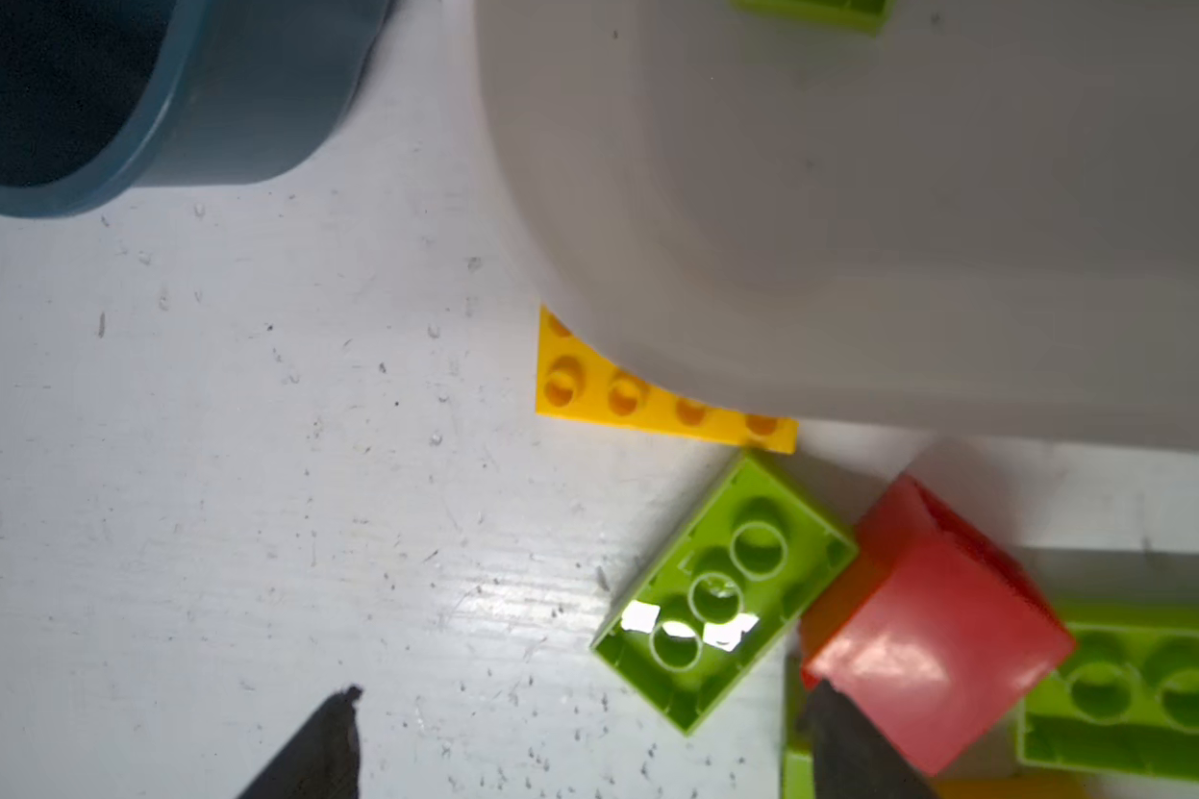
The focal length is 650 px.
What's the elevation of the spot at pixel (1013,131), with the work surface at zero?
It's 0.0 cm up.
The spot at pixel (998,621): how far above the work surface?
It's 3.1 cm up.
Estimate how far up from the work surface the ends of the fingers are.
The tips are 7.8 cm up.
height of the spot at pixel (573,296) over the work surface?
Its height is 6.5 cm.
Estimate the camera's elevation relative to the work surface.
The camera is at 15.9 cm.
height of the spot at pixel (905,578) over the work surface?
It's 3.1 cm up.
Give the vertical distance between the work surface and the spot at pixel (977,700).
Its height is 3.1 cm.
